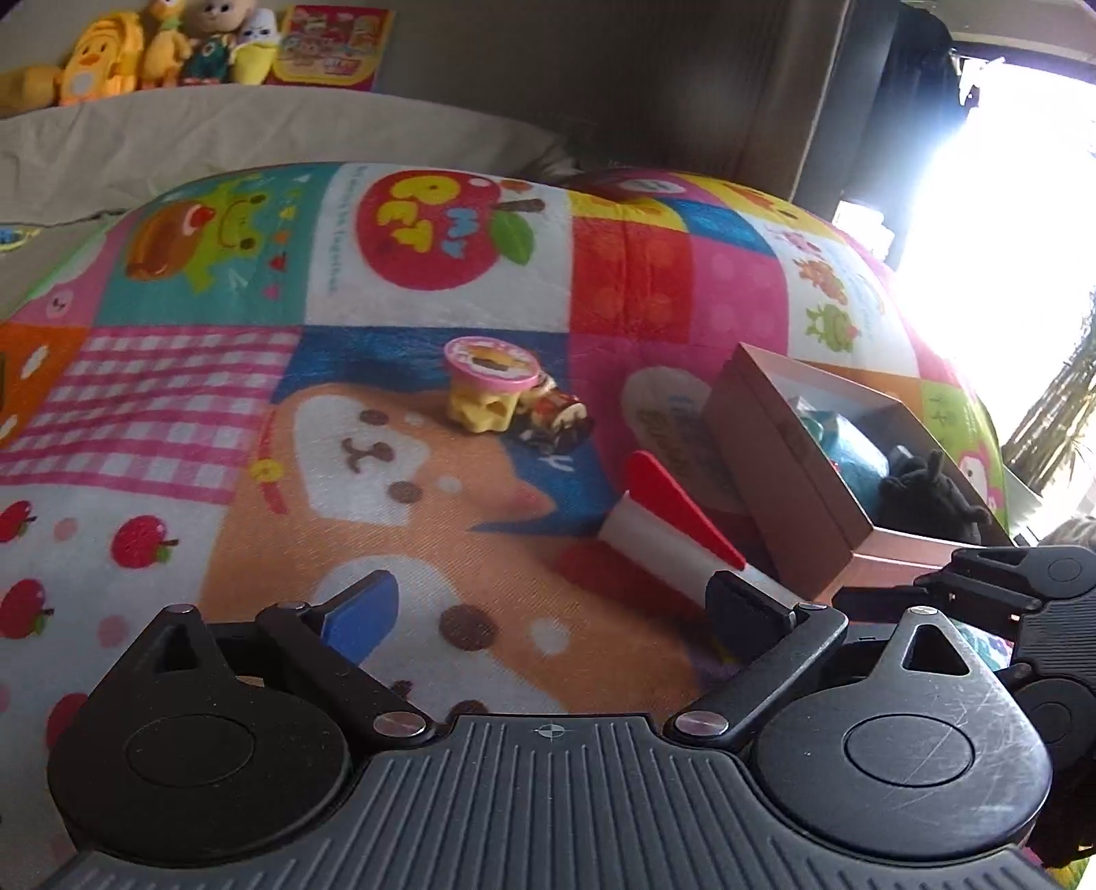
I need the box located at (823, 542) at the pink-lidded yellow toy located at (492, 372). Do I move it left or right in the picture? left
which direction does the small figurine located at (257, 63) need to be dragged to reach the pink-lidded yellow toy, right or left? right
can you tell me if the box located at (823, 542) is down or up from the small figurine in the picture? down
Is the pink-lidded yellow toy narrow enough for a parallel gripper with a 4 in stroke? yep
